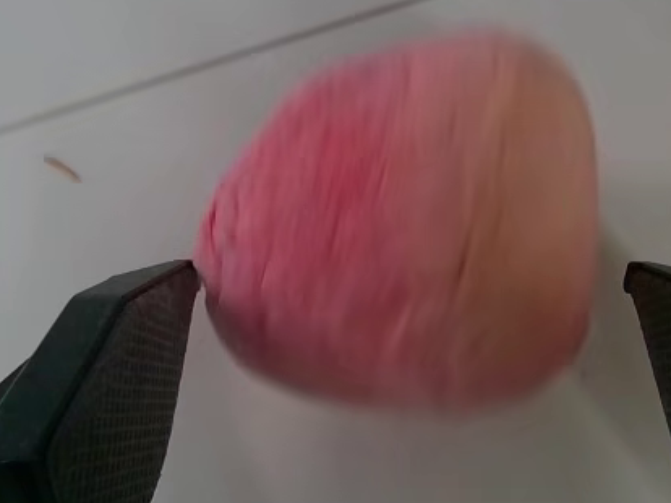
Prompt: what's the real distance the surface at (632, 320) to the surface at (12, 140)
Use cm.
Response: 14.0 centimetres

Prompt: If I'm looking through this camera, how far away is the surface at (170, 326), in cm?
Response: 9.5 centimetres

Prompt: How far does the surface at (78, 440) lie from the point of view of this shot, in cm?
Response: 6.4 centimetres

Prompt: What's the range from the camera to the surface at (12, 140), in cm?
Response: 15.2 centimetres

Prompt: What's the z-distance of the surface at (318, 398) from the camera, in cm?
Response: 8.8 centimetres

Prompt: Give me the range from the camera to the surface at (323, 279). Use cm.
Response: 7.9 centimetres

